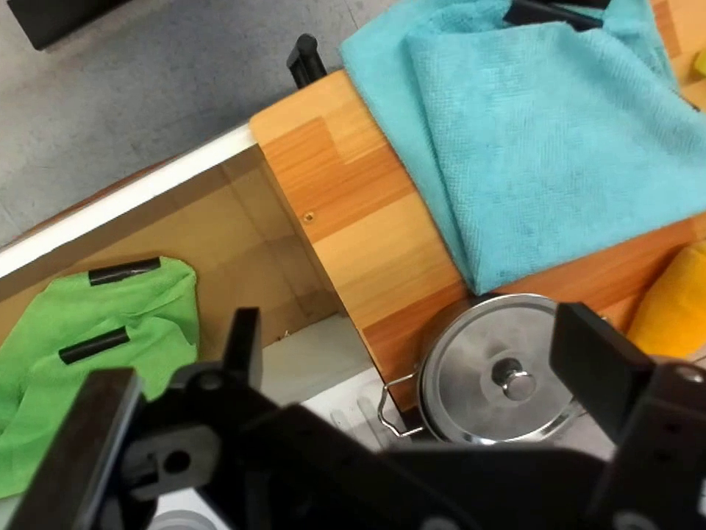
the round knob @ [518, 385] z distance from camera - 0.323 m
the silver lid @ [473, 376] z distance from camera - 0.321 m
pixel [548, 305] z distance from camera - 0.312 m
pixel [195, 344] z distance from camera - 0.398 m
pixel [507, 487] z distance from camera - 0.093 m
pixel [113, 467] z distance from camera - 0.085 m
